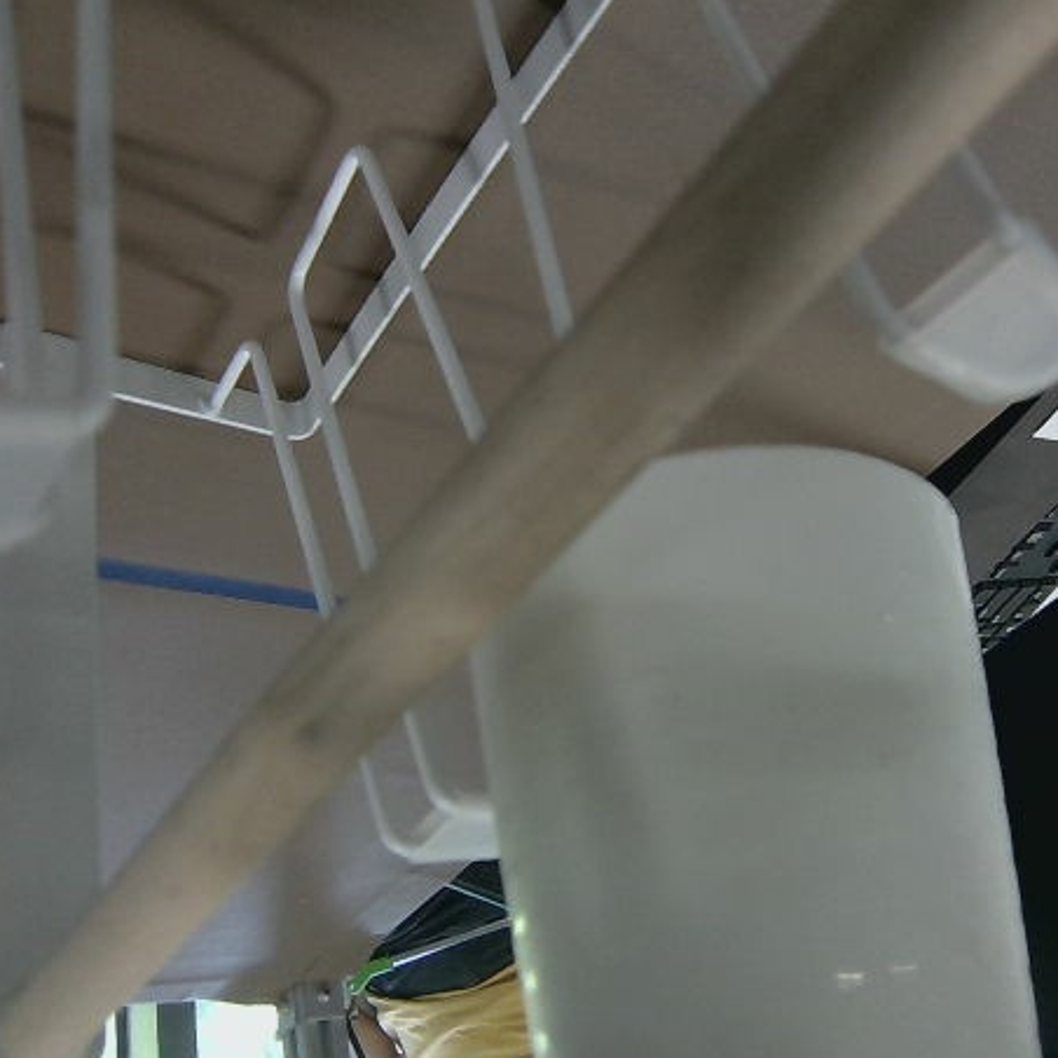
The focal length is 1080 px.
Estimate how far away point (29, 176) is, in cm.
23.7
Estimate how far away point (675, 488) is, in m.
0.118
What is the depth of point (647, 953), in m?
0.112
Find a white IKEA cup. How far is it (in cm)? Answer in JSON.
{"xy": [752, 829], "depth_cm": 11.1}
